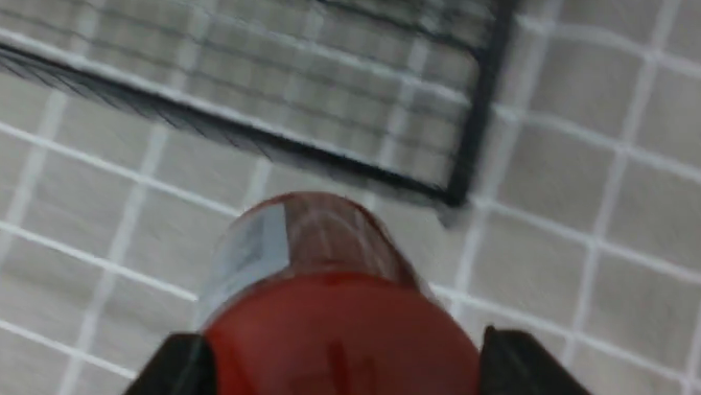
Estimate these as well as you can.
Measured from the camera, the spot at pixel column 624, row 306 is 42.5 cm away.
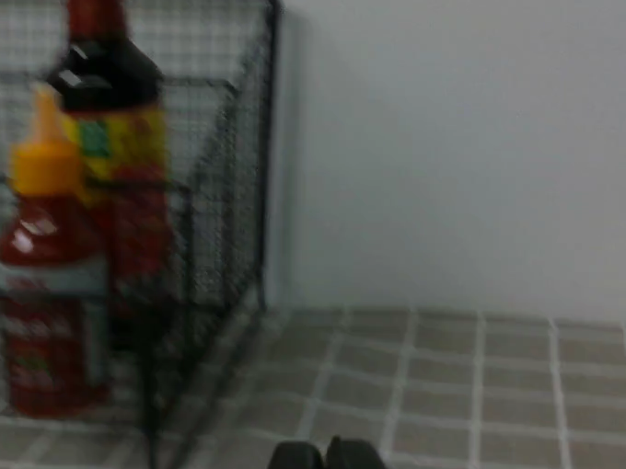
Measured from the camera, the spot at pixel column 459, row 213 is 59.5 cm away.
